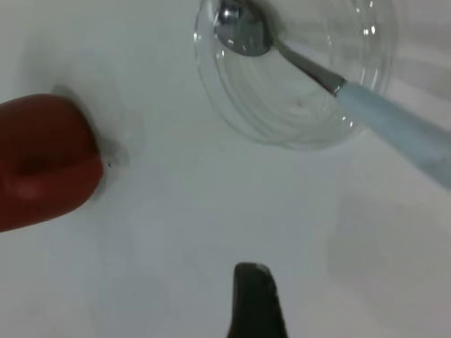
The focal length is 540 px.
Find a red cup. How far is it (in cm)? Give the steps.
Location: (24, 164)
Endpoints: (4, 103), (43, 220)
Apparent span = sqrt((43 - 4)^2 + (220 - 103)^2) = 123 px
True span: about 8.8 cm
Depth = focal length * true span / apparent span = 540 * 8.8 / 123 = 38.6 cm
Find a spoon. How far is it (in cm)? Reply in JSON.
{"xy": [247, 25], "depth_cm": 23.5}
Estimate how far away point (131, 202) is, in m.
0.38
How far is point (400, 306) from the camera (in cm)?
22.5
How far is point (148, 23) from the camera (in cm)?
30.5
